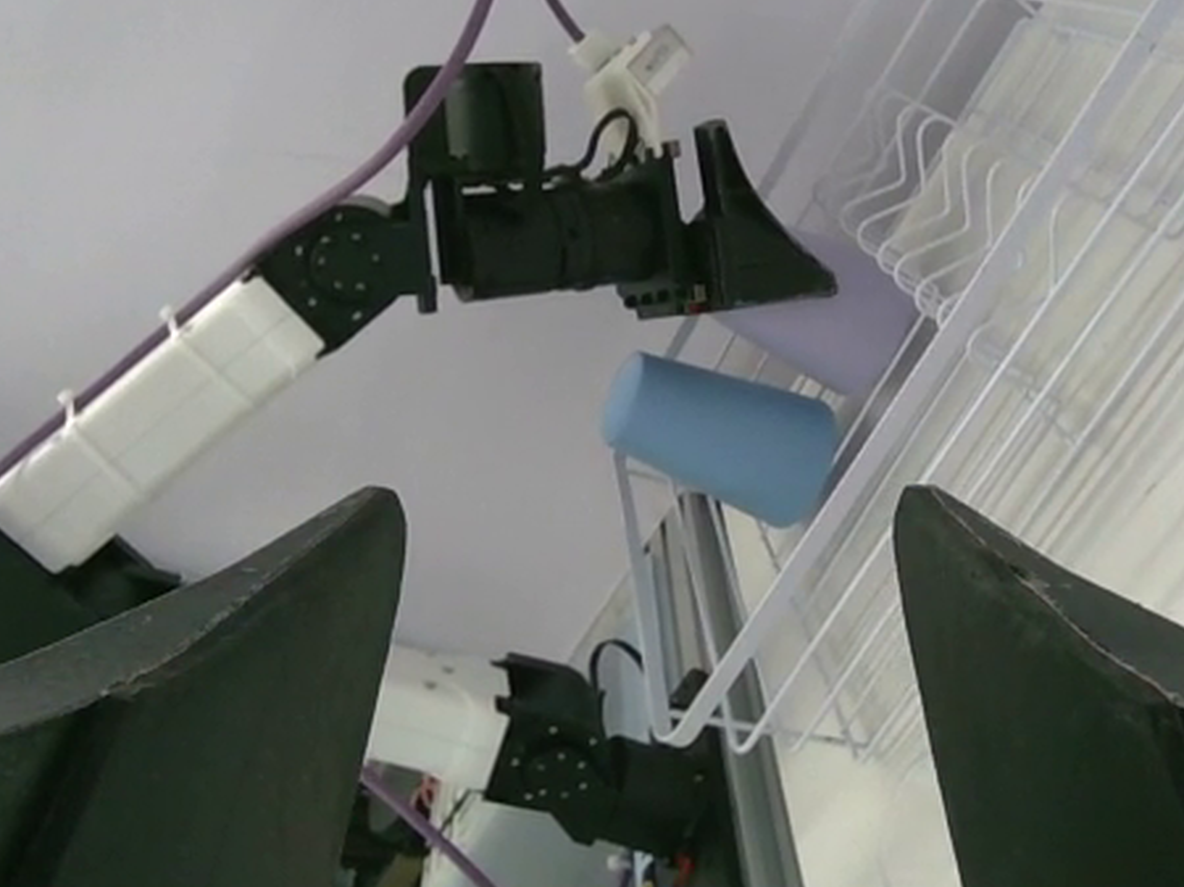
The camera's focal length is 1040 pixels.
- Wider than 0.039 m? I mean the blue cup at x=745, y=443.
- yes
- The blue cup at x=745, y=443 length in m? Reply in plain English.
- The estimated length of the blue cup at x=745, y=443 is 0.140 m.
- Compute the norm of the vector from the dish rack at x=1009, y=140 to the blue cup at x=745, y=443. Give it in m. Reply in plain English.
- The real-world distance between the dish rack at x=1009, y=140 and the blue cup at x=745, y=443 is approximately 0.251 m.
